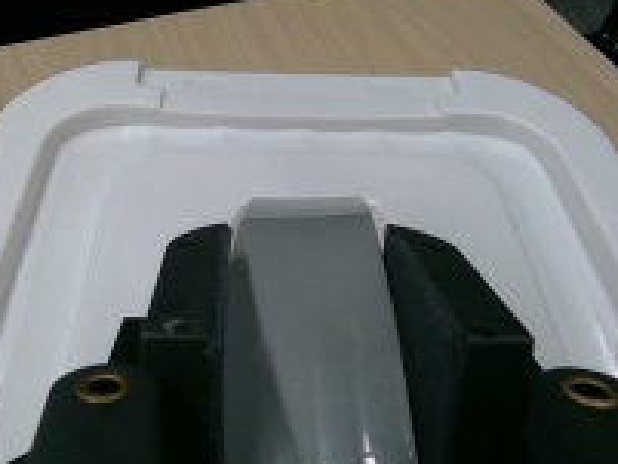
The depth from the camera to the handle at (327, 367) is 8 centimetres.
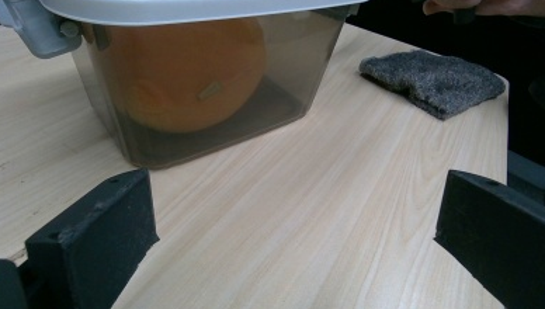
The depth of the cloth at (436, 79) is 41 centimetres.
